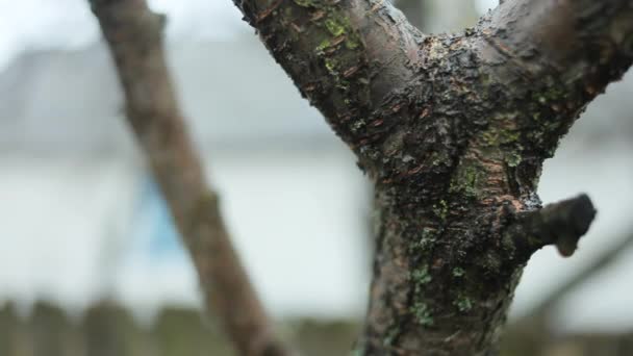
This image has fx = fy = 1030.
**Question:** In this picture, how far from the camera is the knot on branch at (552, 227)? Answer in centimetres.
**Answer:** The knot on branch at (552, 227) is at a depth of 54.2 cm.

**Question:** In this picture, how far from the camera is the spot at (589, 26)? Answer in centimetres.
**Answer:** The spot at (589, 26) is at a depth of 54.4 cm.

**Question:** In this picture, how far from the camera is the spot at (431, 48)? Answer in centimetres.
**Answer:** The spot at (431, 48) is at a depth of 63.9 cm.

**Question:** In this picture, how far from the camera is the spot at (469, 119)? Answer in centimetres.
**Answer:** The spot at (469, 119) is at a depth of 61.8 cm.

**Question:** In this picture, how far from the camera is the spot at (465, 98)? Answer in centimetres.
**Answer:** The spot at (465, 98) is at a depth of 61.7 cm.

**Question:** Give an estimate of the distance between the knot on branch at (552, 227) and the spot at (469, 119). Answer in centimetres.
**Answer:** The Euclidean distance from the knot on branch at (552, 227) to the spot at (469, 119) measures 10.3 cm.

